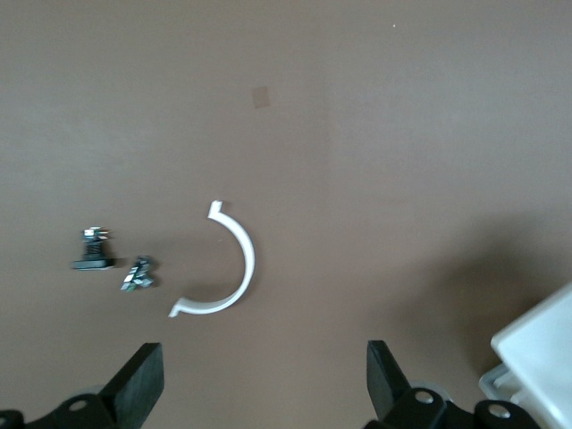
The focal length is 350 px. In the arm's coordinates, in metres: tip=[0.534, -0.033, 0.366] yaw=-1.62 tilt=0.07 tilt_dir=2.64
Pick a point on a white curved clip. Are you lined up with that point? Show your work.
White curved clip: pixel (188, 306)
Going straight down, the gripper lands at: (289, 223)
Error right in the image ≈ -0.160 m
Error up in the image ≈ -0.127 m
Image right, in the arm's axes = (cos(yaw), sin(yaw)) = (cos(-1.62), sin(-1.62)) = (-0.049, -0.999)
Image up, in the arm's axes = (-sin(yaw), cos(yaw)) = (0.999, -0.049)
Move = error right × image right + error up × image up = -0.160 × (-0.049, -0.999) + (-0.127) × (0.999, -0.049) = (-0.119, 0.166) m
New position = tip + move = (0.534, -0.033) + (-0.119, 0.166) = (0.415, 0.133) m
Length of the move = √((-0.119)² + 0.166²) = 0.204 m
Lined up (within 0.02 m)? 0.204 ≥ 0.02, so no
